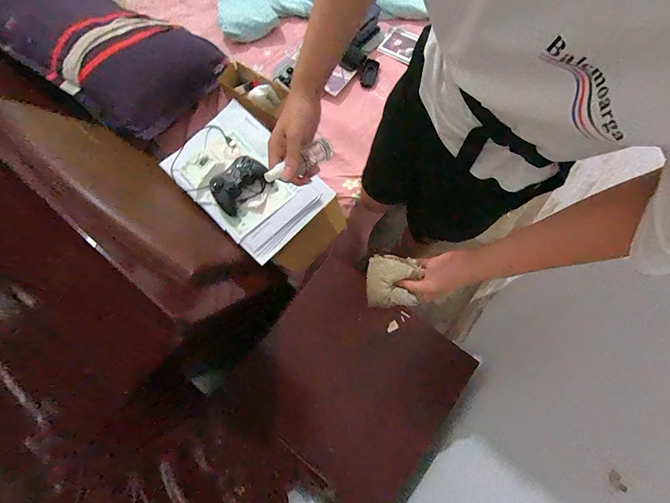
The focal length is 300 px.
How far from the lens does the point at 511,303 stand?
2.845ft

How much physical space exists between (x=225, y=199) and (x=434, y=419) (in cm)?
75.5

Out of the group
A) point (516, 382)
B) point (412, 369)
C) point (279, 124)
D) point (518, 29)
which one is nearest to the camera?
point (518, 29)

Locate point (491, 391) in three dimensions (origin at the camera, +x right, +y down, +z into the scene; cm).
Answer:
(39.3, 35.1, 75.1)

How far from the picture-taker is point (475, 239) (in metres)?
0.708

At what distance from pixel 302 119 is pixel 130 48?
0.779m

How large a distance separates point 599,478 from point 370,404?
45.5 cm

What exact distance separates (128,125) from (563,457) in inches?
50.81

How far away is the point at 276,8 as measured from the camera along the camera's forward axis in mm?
1085

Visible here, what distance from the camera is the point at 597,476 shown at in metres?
0.426

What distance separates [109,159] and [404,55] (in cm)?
102.5

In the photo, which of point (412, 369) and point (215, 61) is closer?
point (412, 369)

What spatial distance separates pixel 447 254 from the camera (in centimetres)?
53.4

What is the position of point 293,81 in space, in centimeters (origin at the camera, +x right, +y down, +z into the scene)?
(-5.9, -24.3, 42.6)

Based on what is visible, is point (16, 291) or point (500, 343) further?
point (500, 343)

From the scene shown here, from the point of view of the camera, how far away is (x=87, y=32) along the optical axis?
81.4 centimetres

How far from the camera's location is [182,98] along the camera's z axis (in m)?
0.984

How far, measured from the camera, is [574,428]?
0.501 meters

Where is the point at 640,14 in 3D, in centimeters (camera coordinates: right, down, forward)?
(17.5, -13.5, 17.1)

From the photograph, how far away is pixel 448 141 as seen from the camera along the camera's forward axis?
534mm

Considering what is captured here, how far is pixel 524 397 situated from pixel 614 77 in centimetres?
67.4

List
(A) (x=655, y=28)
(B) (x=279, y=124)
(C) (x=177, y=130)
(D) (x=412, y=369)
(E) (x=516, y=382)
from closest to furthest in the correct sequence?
(A) (x=655, y=28)
(B) (x=279, y=124)
(E) (x=516, y=382)
(D) (x=412, y=369)
(C) (x=177, y=130)

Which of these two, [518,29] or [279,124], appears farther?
[279,124]
